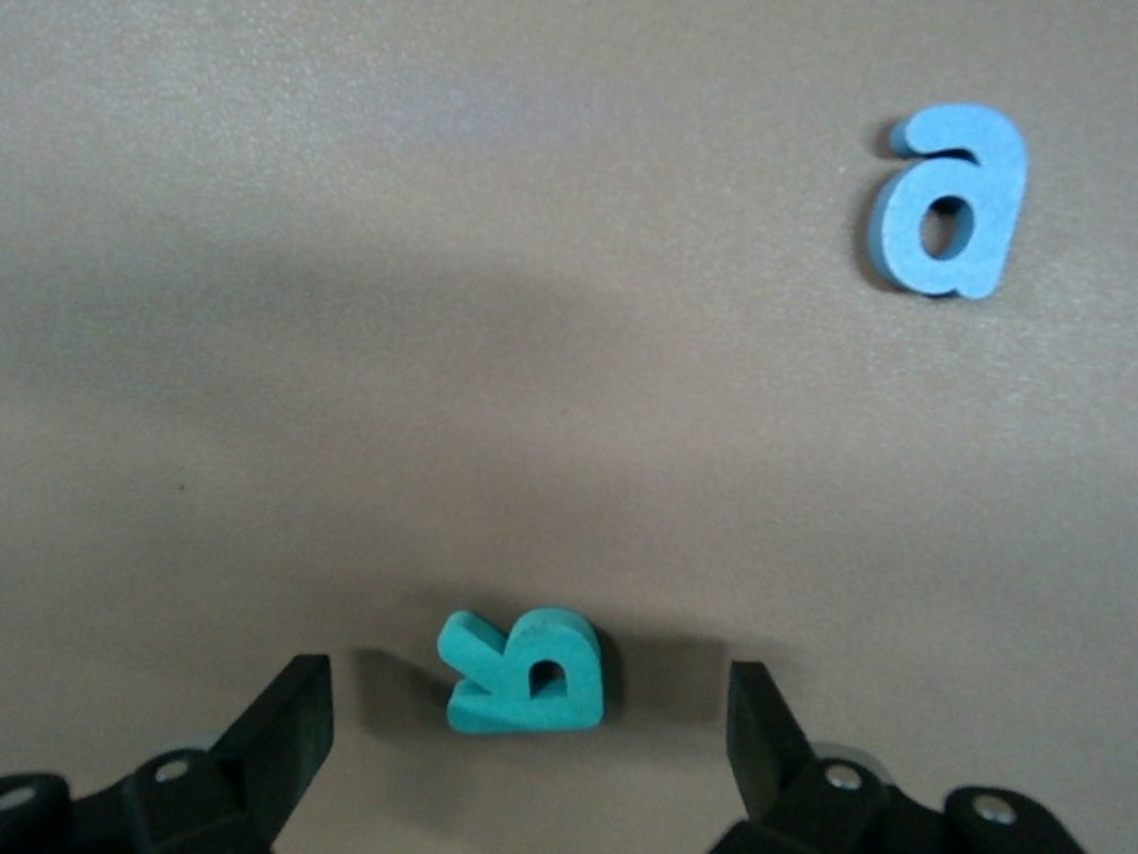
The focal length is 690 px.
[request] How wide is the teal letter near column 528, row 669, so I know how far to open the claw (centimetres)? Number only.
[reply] 3.0
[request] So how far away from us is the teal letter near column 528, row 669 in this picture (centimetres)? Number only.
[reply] 14.3
